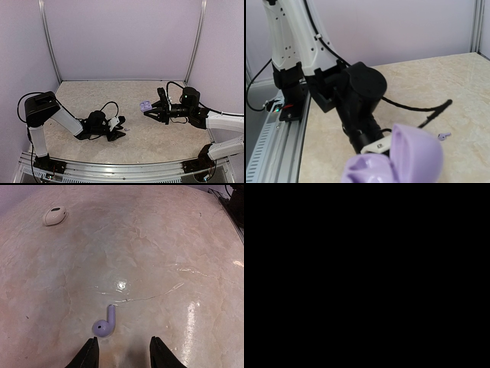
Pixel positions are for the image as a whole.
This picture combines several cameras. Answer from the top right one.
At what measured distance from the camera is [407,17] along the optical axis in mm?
740

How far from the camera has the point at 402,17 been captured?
73.7 cm

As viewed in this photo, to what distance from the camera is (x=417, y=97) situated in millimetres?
562

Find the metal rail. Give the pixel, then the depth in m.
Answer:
(280, 137), 0.472 m

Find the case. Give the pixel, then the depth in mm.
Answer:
[398,162], 83 mm

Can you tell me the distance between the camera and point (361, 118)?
314 millimetres

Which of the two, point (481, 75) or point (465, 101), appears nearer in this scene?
point (465, 101)

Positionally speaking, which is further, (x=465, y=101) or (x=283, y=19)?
(x=465, y=101)

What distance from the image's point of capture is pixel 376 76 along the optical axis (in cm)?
29.3

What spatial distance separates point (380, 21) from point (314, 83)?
493 millimetres

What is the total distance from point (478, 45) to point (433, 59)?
267 millimetres

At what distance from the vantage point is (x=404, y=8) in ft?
2.36

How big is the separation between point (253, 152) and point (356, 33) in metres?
0.55

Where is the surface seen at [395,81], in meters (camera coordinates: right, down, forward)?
(0.101, -0.033, 0.652)

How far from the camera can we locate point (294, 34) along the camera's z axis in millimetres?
331

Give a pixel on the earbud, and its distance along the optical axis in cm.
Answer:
(443, 135), 41.3 cm

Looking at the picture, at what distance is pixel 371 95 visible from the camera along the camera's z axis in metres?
0.27

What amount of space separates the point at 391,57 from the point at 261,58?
547mm

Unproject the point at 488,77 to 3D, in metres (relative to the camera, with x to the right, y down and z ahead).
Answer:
(0.426, -0.049, 0.609)

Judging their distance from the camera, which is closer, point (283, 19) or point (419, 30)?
point (283, 19)
